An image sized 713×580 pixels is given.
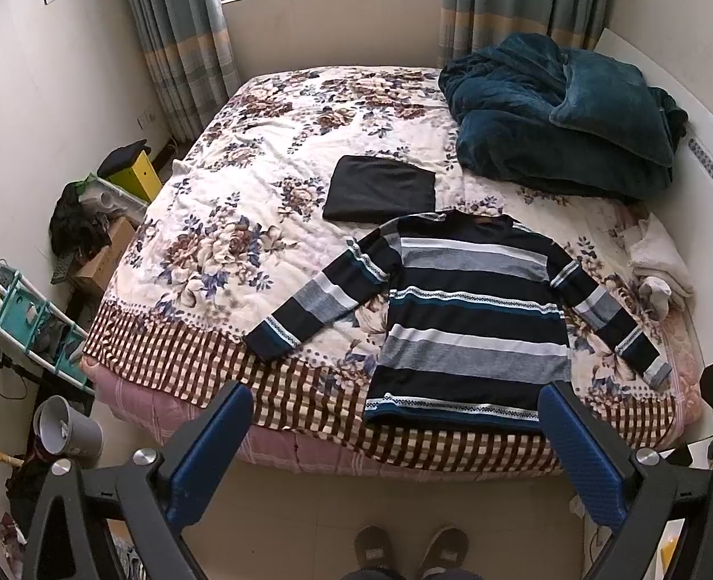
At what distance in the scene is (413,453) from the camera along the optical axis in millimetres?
629

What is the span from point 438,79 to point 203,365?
4.554 feet

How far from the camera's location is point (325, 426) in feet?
2.174

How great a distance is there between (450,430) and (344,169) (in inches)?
31.92

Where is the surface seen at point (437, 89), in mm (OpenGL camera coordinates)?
(345, 897, -1319)

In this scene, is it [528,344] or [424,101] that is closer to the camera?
[528,344]

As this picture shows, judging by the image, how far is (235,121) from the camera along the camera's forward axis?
4.470 feet

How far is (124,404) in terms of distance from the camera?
760mm

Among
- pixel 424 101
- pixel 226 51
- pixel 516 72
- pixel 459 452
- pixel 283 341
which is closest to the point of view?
pixel 459 452

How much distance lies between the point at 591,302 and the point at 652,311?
225 mm

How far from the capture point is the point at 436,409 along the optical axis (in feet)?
2.113

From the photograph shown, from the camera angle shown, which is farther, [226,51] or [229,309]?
[226,51]

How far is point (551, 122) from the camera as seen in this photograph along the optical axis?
0.804 m

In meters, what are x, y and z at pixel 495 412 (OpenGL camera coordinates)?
(0.278, -0.253, -0.630)

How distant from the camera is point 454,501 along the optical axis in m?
0.919

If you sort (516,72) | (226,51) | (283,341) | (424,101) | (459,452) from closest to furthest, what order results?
1. (459,452)
2. (283,341)
3. (516,72)
4. (424,101)
5. (226,51)

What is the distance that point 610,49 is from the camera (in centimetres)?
99.8

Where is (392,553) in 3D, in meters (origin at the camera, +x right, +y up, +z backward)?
(0.086, -0.813, -0.830)

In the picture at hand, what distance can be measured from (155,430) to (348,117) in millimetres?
1278

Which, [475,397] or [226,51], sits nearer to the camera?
[475,397]

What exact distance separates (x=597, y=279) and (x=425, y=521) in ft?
2.933

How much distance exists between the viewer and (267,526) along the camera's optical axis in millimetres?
923

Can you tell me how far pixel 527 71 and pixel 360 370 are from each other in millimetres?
1086
